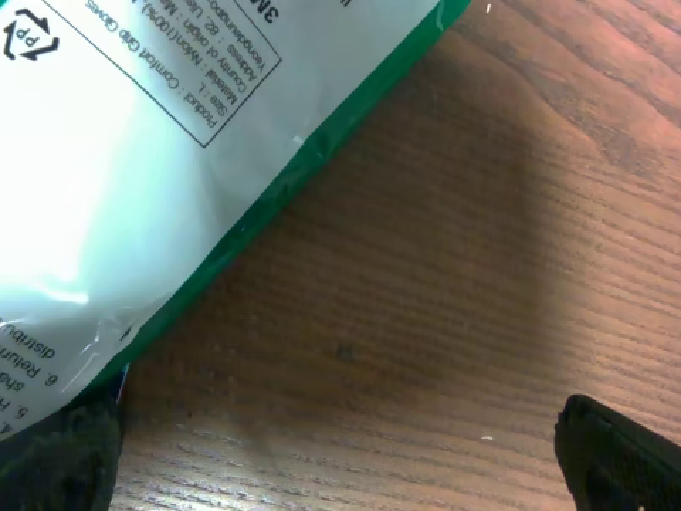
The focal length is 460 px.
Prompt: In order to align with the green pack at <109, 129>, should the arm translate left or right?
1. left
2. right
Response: 1

